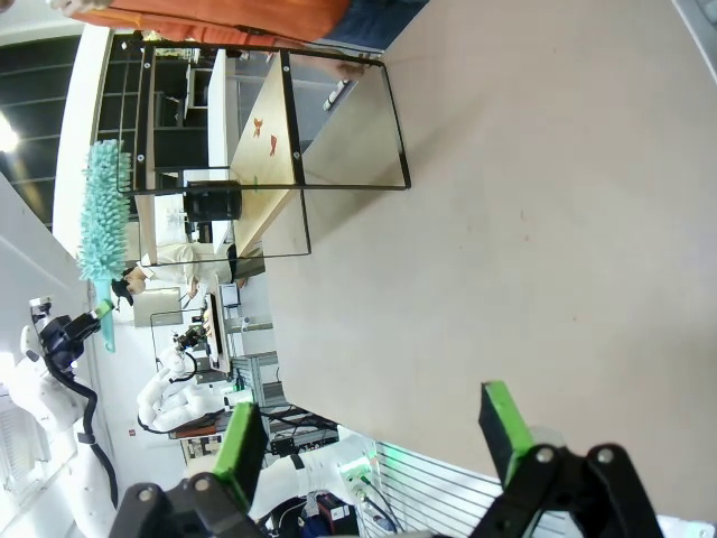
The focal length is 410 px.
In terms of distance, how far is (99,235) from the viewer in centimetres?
64.4

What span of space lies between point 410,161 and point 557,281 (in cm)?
26.6

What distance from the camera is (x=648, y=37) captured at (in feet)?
0.698

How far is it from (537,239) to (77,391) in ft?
2.787

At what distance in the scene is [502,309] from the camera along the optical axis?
1.314ft

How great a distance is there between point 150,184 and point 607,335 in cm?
46.8

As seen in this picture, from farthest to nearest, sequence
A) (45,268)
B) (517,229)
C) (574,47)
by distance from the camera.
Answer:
(45,268)
(517,229)
(574,47)

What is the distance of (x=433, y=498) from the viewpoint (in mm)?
775

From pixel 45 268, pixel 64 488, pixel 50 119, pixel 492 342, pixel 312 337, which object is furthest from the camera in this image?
pixel 50 119

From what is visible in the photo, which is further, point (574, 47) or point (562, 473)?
point (574, 47)

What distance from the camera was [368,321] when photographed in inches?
26.21

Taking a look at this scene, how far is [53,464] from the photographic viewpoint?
2597 mm

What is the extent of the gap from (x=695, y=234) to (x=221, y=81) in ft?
7.759

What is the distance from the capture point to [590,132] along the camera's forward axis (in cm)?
28.3

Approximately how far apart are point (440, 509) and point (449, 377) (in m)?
0.462

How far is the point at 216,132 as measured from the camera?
2.172 metres

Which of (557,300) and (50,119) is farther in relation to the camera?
(50,119)

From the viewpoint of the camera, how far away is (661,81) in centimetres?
21.4

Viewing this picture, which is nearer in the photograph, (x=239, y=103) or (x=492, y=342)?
(x=492, y=342)

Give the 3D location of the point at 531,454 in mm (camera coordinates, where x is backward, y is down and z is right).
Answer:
(-94, 48, 46)

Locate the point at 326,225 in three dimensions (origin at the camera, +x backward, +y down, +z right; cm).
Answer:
(-78.8, -10.1, -6.4)

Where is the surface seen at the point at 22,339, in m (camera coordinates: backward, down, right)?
(-0.589, 0.123, -0.666)

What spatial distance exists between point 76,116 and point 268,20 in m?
5.484
